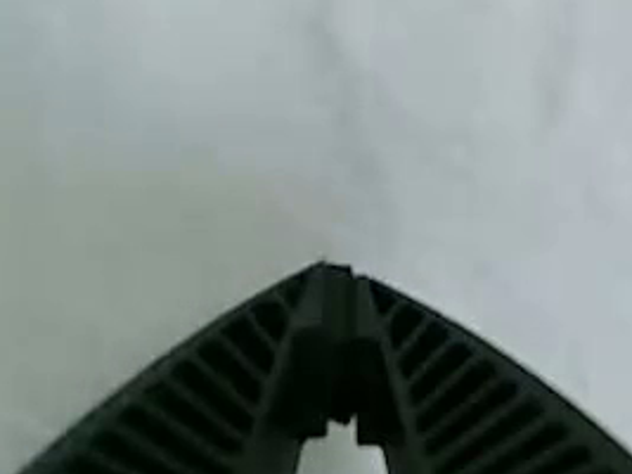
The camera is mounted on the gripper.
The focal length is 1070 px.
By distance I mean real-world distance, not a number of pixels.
[request] What's the as-the-crow-flies distance from point <495, 1> to point <448, 375>?
[reply] about 5 centimeters
[request] how far away is point <495, 1> from the camera in this shot
[reply] about 13 centimeters
[request] distance camera point <434, 340>
[reply] about 11 centimeters
